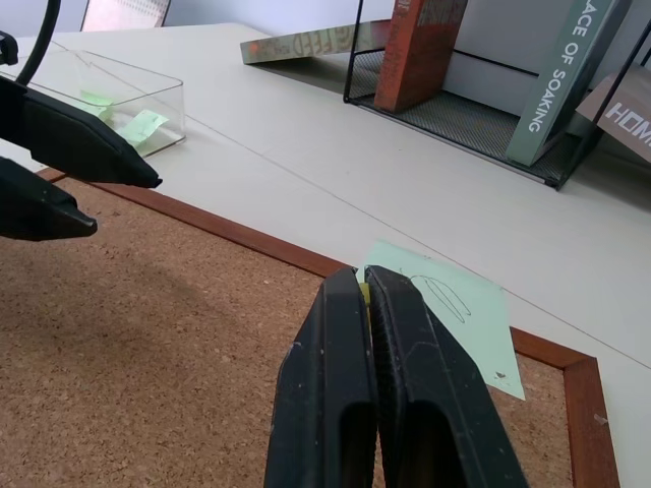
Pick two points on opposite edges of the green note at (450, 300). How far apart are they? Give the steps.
Physical span ≈ 11.4 cm
Endpoints: (378, 243), (514, 352)
Span in pixels = sqrt((514 - 378)^2 + (352 - 243)^2) = 174 px
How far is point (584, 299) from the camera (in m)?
0.274
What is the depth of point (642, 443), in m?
0.192
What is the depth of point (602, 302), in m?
0.273
